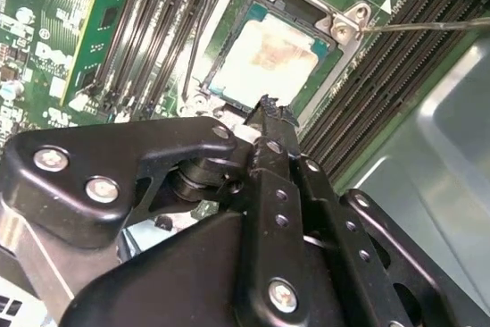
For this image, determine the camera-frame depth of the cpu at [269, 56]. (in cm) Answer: 18.2
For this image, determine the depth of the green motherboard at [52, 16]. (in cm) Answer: 17.8
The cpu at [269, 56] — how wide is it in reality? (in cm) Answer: 4.3
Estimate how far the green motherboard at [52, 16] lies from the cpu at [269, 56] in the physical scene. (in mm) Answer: 112
